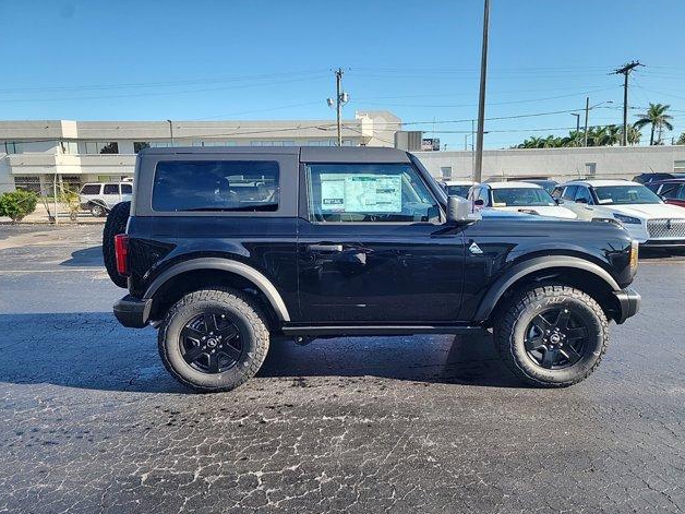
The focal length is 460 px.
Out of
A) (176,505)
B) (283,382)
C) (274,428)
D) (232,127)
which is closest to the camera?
(176,505)

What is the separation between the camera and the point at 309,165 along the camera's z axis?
3.78 meters

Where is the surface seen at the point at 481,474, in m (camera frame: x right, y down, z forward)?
(0.81, 1.26, 2.69)

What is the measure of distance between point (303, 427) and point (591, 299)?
2497 millimetres

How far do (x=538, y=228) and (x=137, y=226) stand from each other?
3190mm

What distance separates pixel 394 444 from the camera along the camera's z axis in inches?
118

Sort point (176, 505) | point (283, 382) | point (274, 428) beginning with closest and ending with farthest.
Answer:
1. point (176, 505)
2. point (274, 428)
3. point (283, 382)

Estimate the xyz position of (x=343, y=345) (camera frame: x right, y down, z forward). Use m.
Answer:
(0.01, 0.94, 4.95)

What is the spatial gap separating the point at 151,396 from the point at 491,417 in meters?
2.66

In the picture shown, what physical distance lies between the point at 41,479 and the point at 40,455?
31 cm

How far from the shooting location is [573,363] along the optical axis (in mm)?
3791

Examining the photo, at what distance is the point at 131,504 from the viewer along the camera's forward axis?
247 centimetres

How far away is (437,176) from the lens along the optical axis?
36.7m

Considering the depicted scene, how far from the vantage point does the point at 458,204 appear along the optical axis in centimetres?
350

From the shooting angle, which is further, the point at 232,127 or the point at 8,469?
the point at 232,127

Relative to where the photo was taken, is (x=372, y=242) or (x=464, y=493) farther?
(x=372, y=242)

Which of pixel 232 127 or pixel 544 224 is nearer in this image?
pixel 544 224

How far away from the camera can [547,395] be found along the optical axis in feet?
12.1

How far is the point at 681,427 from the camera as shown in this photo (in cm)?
314

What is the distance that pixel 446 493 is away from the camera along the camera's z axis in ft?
8.29

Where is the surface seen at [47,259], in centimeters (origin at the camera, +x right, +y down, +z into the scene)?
(-713, 5, 1124)

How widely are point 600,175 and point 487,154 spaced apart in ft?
27.4

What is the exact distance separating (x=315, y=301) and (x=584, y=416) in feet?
7.04
